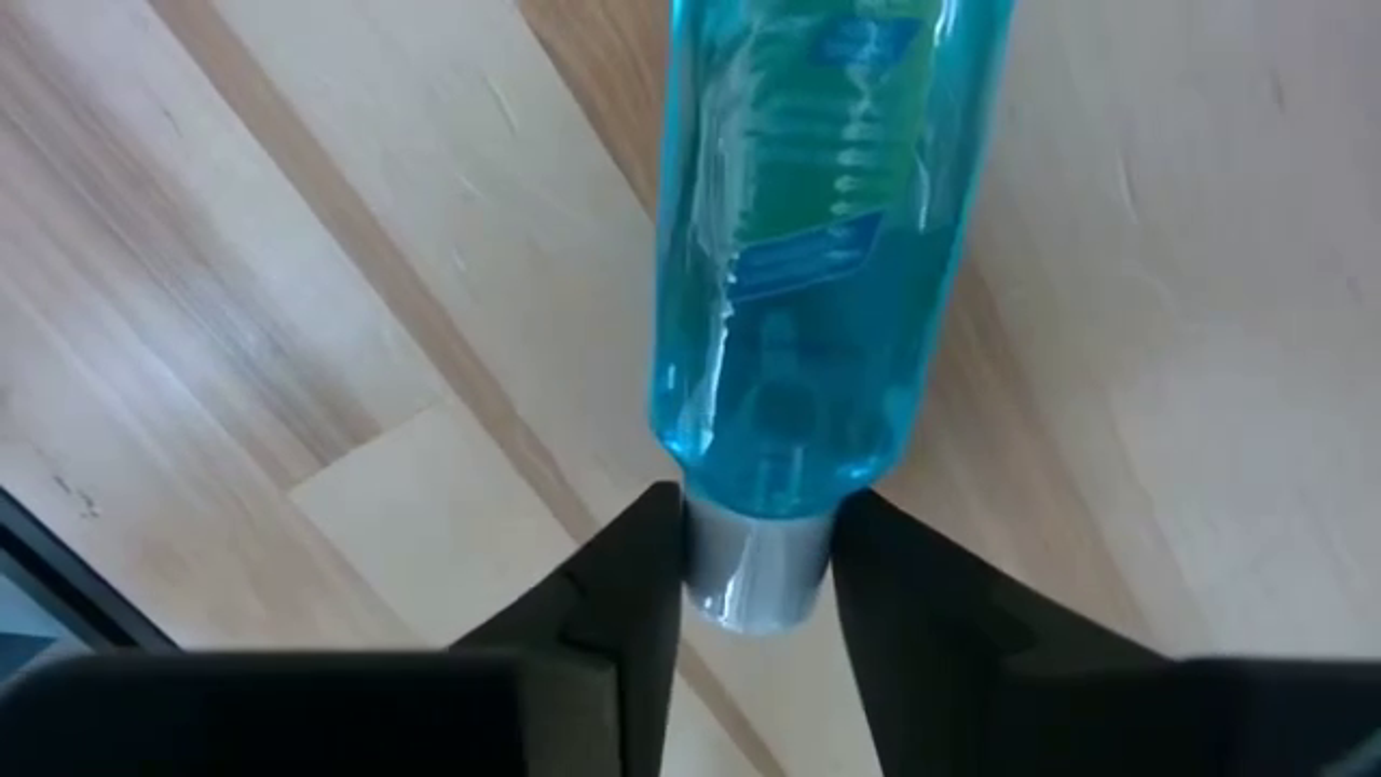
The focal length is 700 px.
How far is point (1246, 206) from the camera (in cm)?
8.6
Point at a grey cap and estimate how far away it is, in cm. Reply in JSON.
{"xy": [760, 557], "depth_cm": 9.1}
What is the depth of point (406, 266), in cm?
10.4
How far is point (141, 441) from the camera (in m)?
0.126
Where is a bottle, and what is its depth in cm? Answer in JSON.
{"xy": [827, 89], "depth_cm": 6.8}
